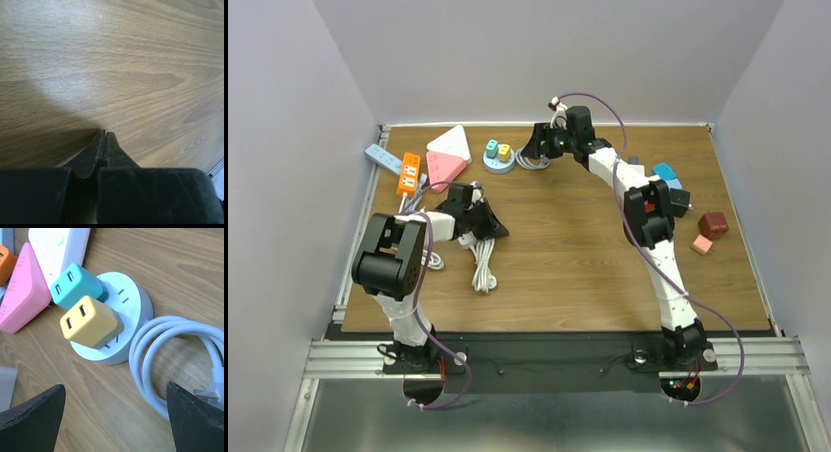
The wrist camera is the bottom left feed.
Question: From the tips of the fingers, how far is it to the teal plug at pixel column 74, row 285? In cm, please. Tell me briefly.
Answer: About 10.6 centimetres.

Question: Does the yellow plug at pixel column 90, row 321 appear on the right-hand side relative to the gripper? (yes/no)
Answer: no

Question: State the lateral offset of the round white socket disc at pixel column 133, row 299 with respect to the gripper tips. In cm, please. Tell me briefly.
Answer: 1.6 centimetres to the right or so.

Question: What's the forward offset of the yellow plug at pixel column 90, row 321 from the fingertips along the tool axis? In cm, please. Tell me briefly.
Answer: Approx. 5.9 centimetres.

